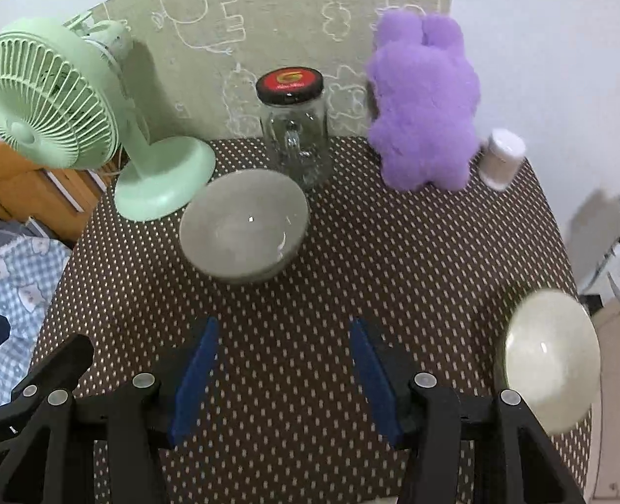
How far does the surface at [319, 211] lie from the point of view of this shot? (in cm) 35.5
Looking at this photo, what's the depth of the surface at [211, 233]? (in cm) 29.4
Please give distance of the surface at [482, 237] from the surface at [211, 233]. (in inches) 12.0
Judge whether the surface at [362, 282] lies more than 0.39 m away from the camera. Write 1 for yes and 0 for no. 0
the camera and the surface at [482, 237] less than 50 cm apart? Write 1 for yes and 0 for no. 1
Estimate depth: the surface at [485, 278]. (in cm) 29.1
